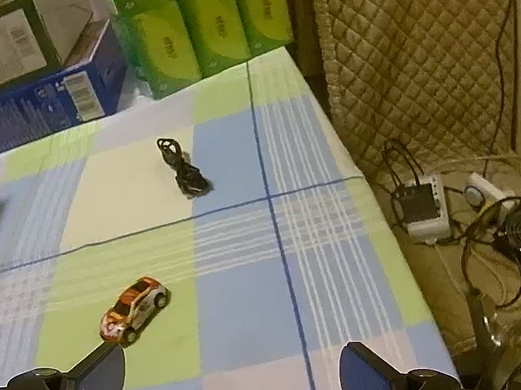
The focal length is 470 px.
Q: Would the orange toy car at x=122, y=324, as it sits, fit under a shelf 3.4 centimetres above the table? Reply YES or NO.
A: YES
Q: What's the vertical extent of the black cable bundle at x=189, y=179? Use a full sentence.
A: In this pose, the height of the black cable bundle at x=189, y=179 is 2.0 centimetres.
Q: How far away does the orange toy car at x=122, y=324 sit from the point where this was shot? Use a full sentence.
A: In this image, the depth of the orange toy car at x=122, y=324 is roughly 35.2 centimetres.
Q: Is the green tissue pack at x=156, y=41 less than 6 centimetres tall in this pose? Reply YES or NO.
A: NO
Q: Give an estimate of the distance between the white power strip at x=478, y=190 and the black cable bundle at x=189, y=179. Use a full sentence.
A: The white power strip at x=478, y=190 and the black cable bundle at x=189, y=179 sit about 56.1 centimetres from each other.
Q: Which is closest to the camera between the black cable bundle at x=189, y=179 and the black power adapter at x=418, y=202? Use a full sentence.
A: Between the black cable bundle at x=189, y=179 and the black power adapter at x=418, y=202, the one closer to the camera is the black cable bundle.
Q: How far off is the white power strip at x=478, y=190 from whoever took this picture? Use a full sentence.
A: The distance from the camera to the white power strip at x=478, y=190 is 74.8 centimetres.
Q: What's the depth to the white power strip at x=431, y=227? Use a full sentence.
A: Seen from the camera, the white power strip at x=431, y=227 lies at a depth of 73.6 centimetres.
